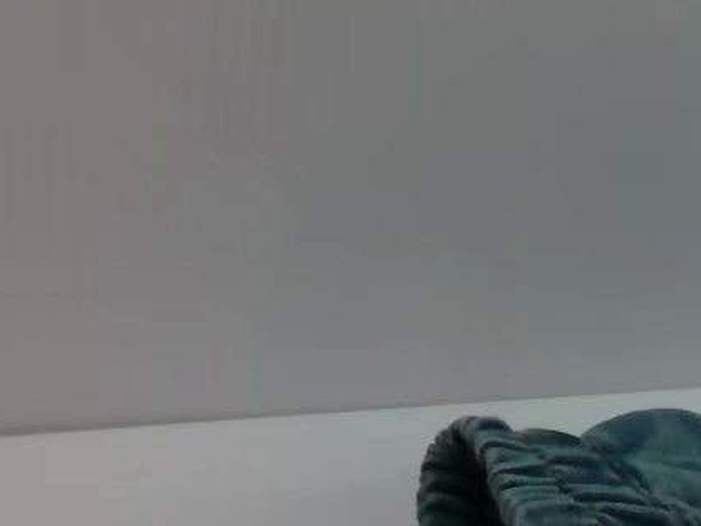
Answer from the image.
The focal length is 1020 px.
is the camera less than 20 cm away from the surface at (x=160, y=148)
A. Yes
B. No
B
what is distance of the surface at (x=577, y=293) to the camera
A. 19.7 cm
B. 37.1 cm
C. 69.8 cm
B
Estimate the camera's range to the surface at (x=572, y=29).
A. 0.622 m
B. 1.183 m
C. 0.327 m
C
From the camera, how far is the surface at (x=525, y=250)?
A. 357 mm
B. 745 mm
A
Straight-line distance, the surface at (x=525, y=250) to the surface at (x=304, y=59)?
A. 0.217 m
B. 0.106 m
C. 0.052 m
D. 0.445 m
B
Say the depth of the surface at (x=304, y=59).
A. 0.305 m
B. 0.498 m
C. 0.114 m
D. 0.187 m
A
